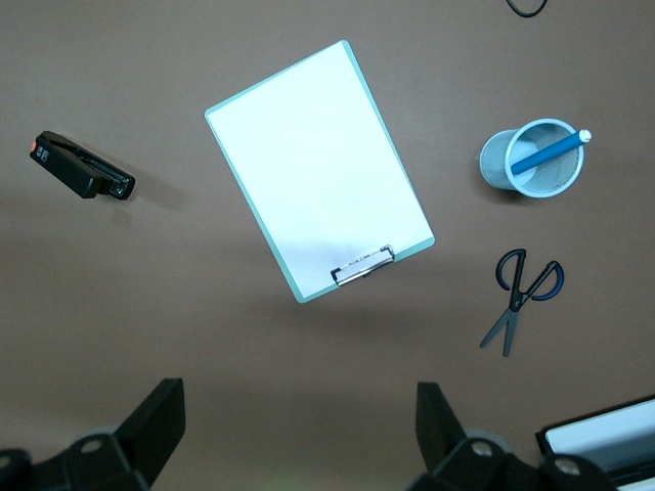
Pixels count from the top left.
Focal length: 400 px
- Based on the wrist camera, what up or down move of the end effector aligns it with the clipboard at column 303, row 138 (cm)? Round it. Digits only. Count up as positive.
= +17
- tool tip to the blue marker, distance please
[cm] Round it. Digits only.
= 43
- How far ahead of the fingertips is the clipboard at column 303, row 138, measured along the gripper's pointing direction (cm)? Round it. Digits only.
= 41
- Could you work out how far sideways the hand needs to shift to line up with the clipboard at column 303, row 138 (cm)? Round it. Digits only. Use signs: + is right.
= -2
